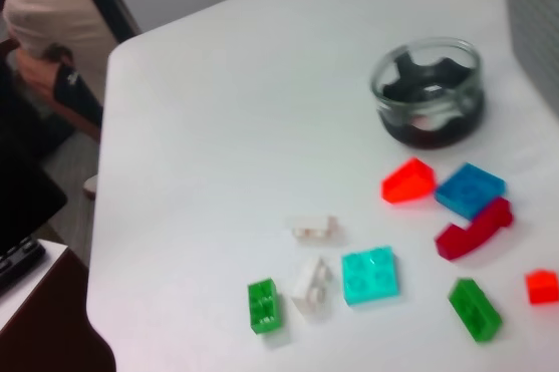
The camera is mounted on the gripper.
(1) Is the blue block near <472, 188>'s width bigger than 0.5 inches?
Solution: yes
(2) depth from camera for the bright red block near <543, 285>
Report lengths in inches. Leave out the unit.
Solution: 12.5
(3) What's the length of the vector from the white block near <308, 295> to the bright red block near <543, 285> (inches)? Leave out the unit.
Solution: 5.1
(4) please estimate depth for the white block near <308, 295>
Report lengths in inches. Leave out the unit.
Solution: 14.1
